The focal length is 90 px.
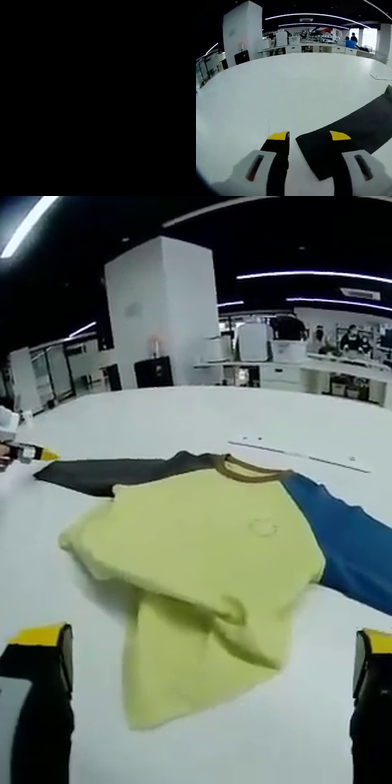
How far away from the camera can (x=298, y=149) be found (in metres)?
0.125

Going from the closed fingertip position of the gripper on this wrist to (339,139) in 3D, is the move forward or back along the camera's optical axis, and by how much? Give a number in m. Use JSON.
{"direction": "back", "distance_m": 0.045}

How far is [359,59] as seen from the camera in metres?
0.567

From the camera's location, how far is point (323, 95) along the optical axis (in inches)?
8.86

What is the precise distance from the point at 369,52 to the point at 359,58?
225.2 cm

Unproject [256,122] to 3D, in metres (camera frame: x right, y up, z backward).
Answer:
(-0.088, -0.055, -0.181)

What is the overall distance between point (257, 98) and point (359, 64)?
2.189 ft

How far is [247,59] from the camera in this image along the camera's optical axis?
1800 millimetres

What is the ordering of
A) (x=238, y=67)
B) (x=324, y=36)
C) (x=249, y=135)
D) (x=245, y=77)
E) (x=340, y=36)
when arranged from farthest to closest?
(x=324, y=36)
(x=340, y=36)
(x=238, y=67)
(x=245, y=77)
(x=249, y=135)

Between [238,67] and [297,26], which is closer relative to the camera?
[238,67]

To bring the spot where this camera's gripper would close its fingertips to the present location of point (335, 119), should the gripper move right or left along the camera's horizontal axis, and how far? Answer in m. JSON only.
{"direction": "right", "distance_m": 0.068}

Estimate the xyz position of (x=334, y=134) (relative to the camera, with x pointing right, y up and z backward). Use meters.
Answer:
(0.050, -0.047, -0.092)

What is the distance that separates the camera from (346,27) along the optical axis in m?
4.176

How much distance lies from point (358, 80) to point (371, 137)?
10.03 inches

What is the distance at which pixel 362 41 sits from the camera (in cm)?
353.0

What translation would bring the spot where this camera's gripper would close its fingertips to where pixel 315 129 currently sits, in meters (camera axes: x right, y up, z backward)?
(0.022, -0.012, -0.027)

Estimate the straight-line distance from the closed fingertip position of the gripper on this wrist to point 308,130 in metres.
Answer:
0.032

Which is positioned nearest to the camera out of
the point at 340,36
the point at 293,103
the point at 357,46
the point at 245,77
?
the point at 293,103

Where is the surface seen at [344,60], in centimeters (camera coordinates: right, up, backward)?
(36.7, 28.6, -51.9)

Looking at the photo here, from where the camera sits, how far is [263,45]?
1824 mm

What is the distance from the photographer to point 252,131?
162 mm

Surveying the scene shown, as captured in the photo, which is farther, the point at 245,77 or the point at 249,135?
the point at 245,77

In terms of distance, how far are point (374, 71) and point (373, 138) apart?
1.627 feet

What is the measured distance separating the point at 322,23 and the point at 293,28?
2.197 metres

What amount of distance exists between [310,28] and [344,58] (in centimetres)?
651.5

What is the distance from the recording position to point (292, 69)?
40.3cm

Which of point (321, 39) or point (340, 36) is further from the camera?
point (321, 39)
